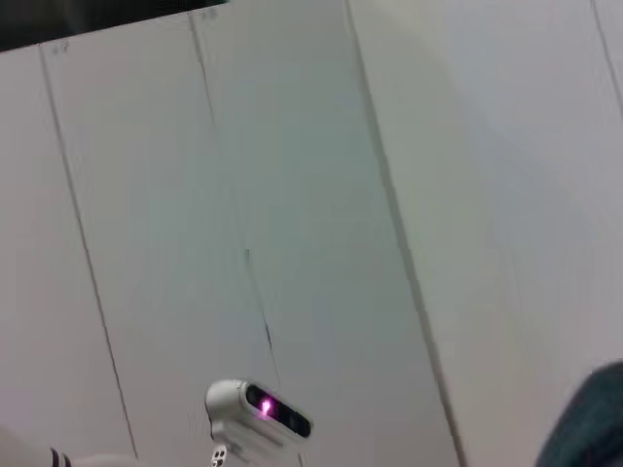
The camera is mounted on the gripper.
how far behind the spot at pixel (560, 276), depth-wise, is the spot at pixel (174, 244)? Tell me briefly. Looks like 0.644 meters.
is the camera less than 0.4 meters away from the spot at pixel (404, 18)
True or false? False
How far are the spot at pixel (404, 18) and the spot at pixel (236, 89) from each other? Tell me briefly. They're about 0.484 meters apart.
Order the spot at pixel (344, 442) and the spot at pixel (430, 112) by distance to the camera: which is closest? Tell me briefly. The spot at pixel (430, 112) is closer.
